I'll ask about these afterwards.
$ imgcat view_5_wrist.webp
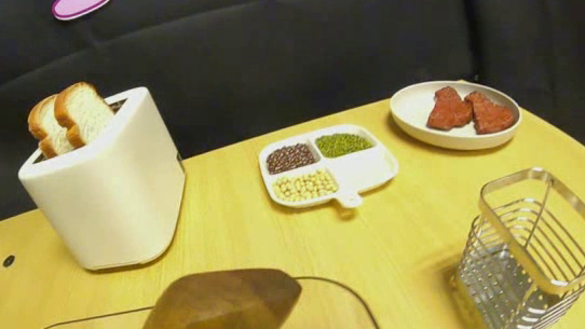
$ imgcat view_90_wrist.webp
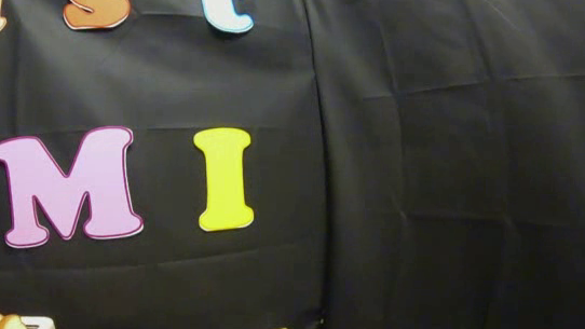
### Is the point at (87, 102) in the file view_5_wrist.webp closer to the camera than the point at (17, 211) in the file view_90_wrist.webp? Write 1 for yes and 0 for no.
1

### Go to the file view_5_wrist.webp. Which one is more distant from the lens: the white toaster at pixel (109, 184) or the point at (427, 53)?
The point at (427, 53)

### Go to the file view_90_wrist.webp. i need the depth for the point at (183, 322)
Approximately 82.0 cm

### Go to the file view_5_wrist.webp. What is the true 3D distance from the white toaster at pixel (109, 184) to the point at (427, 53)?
Approximately 76.2 cm

